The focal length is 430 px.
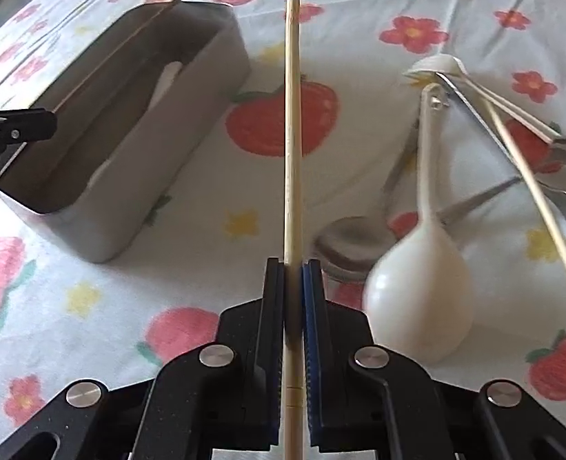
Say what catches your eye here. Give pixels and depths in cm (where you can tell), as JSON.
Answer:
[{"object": "pale chopstick", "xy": [292, 118]}, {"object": "white spoon", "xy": [421, 276], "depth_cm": 18.2}, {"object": "tray", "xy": [158, 144], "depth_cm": 25.0}]

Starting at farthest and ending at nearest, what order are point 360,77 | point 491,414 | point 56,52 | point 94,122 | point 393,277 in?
1. point 56,52
2. point 94,122
3. point 360,77
4. point 393,277
5. point 491,414

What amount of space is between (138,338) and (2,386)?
10.7 centimetres

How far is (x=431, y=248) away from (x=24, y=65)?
507mm

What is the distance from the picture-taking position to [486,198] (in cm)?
22.3

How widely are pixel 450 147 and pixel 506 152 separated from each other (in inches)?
1.43

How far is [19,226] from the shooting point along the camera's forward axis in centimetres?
28.3

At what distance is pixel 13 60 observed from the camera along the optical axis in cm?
44.9

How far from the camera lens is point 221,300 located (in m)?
0.22

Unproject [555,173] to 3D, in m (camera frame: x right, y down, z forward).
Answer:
(0.167, -0.029, 0.221)

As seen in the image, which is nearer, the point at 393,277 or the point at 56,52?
the point at 393,277

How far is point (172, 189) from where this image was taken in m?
0.27

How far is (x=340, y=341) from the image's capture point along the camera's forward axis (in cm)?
9.3

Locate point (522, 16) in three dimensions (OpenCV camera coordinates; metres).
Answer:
(0.221, -0.188, 0.307)

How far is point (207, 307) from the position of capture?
8.78 inches

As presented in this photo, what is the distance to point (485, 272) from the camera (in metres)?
0.20

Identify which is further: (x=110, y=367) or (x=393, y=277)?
(x=110, y=367)

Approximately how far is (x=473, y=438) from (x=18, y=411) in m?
0.25
